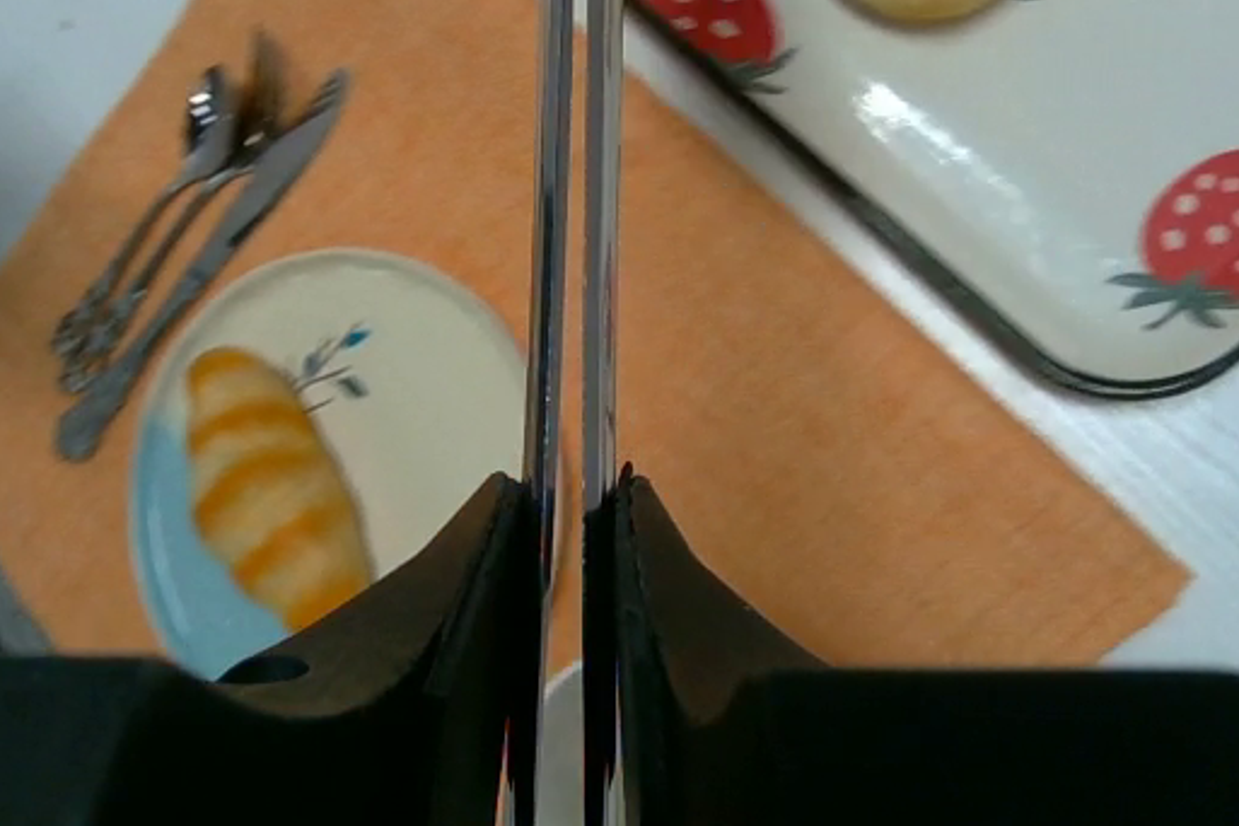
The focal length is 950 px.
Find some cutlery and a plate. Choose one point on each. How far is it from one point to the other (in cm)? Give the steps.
Cutlery: at (291, 153), depth ≈ 42.0 cm
Plate: at (409, 370), depth ≈ 38.7 cm
Offset in the image plane ≈ 11.5 cm
Depth offset = 42.0 - 38.7 = 3.3 cm
Straight-line distance = √(offset in the image plane² + depth offset²) = √(11.5² + 3.3²) = 12.0 cm
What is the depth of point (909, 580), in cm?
31.9
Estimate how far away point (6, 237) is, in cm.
48.3
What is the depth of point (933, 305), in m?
0.33
